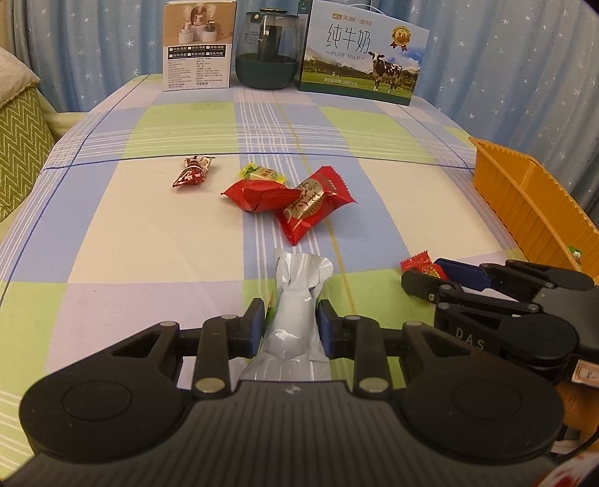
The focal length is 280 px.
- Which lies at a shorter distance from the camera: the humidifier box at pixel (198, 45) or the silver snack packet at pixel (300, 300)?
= silver snack packet
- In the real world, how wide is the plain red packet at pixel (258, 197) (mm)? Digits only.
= 26
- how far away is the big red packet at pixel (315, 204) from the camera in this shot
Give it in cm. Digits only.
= 22.3
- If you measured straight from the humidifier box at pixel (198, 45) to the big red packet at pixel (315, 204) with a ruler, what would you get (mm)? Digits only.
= 426
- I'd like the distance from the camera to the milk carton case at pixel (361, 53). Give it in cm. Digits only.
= 47.6
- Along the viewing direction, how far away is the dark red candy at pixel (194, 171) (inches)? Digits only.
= 10.2
